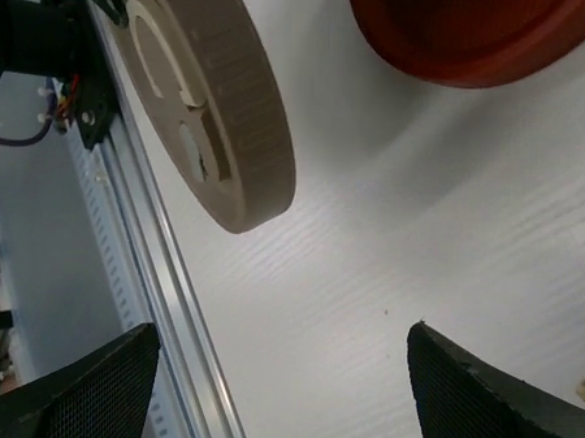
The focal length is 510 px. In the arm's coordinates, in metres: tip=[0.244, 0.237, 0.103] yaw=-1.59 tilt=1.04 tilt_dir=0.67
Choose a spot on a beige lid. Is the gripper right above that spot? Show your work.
Beige lid: at (190, 44)
Where the gripper would land: (450, 293)
Error right in the picture ≈ -0.020 m
Error up in the picture ≈ 0.082 m
Picture right, in the arm's axes = (cos(yaw), sin(yaw)) = (cos(-1.59), sin(-1.59)) = (-0.019, -1.000)
Picture up, in the arm's axes = (-sin(yaw), cos(yaw)) = (1.000, -0.019)
Move = error right × picture right + error up × picture up = -0.020 × (-0.019, -1.000) + 0.082 × (1.000, -0.019) = (0.082, 0.018) m
Target = tip + move = (0.244, 0.237) + (0.082, 0.018) = (0.326, 0.255) m
Distance to move = √(0.082² + 0.018²) = 0.084 m
Lined up (within 0.02 m)? 0.084 ≥ 0.02, so no
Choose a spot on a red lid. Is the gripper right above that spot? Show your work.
Red lid: at (462, 18)
Where the gripper would land: (450, 293)
Error right in the picture ≈ 0.007 m
Error up in the picture ≈ 0.105 m
Picture right, in the arm's axes = (cos(yaw), sin(yaw)) = (cos(-1.59), sin(-1.59)) = (-0.019, -1.000)
Picture up, in the arm's axes = (-sin(yaw), cos(yaw)) = (1.000, -0.019)
Move = error right × picture right + error up × picture up = 0.007 × (-0.019, -1.000) + 0.105 × (1.000, -0.019) = (0.105, -0.009) m
Target = tip + move = (0.244, 0.237) + (0.105, -0.009) = (0.349, 0.228) m
Distance to move = √(0.105² + (-0.009)²) = 0.105 m
Lined up (within 0.02 m)? 0.105 ≥ 0.02, so no
